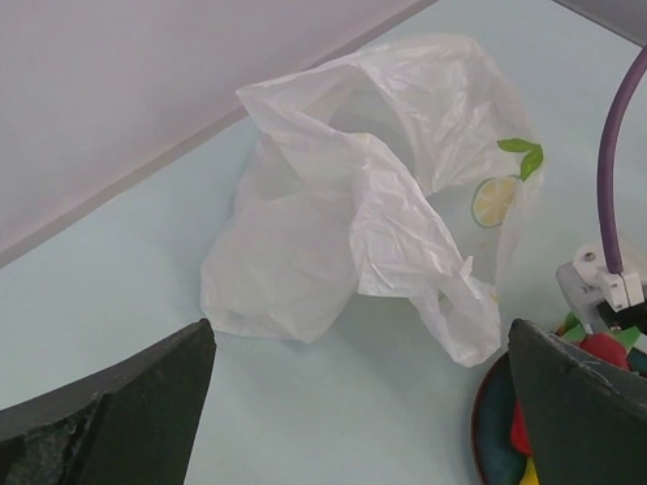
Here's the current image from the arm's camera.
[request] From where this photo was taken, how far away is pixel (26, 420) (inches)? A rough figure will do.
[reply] 3
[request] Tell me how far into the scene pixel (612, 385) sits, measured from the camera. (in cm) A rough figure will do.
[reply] 9
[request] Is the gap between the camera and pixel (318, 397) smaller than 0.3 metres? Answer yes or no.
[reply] no
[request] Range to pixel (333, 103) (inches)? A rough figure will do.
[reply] 17
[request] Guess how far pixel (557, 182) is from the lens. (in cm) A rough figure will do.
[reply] 61
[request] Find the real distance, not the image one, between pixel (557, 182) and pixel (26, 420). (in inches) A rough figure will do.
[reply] 25
